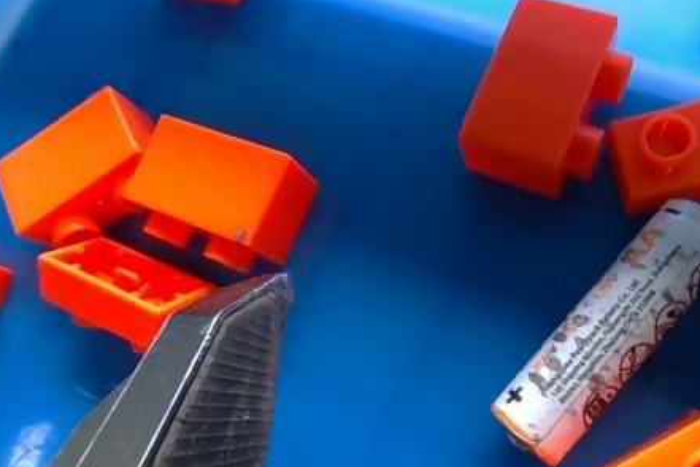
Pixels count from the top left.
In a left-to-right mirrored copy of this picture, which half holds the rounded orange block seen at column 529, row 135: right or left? left
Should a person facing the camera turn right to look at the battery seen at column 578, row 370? no
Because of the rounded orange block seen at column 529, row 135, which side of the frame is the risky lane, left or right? right
